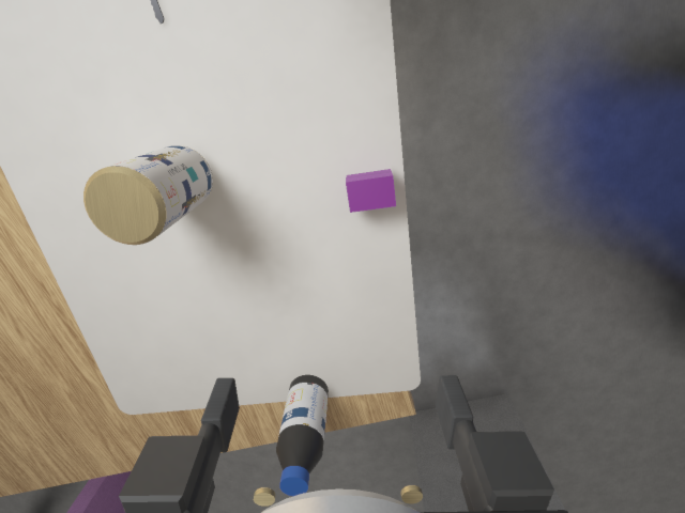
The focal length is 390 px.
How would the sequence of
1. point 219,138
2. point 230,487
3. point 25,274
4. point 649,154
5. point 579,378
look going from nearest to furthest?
point 219,138, point 25,274, point 649,154, point 579,378, point 230,487

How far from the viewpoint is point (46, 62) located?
383 millimetres

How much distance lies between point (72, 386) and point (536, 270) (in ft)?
4.444

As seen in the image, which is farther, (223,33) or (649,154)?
(649,154)

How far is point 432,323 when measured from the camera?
1480 mm

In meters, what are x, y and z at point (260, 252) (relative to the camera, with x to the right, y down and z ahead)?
(-0.096, -0.004, 0.457)

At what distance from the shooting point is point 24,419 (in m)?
0.580

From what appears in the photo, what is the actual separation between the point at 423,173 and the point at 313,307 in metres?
0.887

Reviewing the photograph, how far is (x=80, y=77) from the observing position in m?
0.387

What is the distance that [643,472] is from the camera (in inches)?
69.39

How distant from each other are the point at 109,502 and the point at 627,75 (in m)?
2.152

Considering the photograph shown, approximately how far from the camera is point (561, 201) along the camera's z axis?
127.6cm

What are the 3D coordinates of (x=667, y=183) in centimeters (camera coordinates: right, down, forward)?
(103.0, -23.2, 124.2)

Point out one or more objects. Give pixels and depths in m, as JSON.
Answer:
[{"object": "can", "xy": [147, 193], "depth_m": 0.306}, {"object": "block", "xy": [370, 190], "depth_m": 0.389}, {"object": "bottle", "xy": [302, 433], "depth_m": 0.440}]

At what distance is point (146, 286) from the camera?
18.94 inches

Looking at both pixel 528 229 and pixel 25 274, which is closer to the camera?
pixel 25 274

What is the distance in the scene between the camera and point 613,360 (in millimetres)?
1522

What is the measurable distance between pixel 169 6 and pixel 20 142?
0.219 metres
